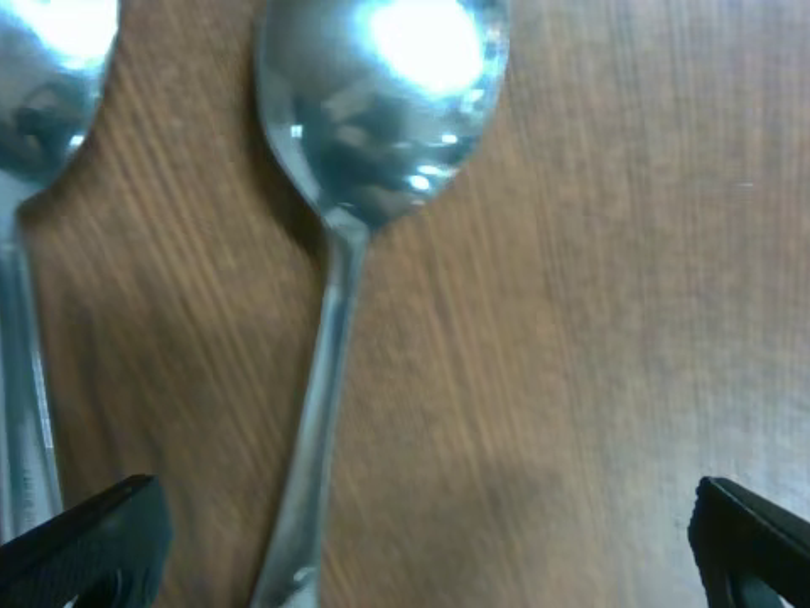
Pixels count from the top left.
Does the shiny metal handle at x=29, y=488 lie within pixel columns 0 to width / 2?

yes

If the shiny metal handle slid sideways at a constant speed, which way, right or left, would get it out of the photo later?

right

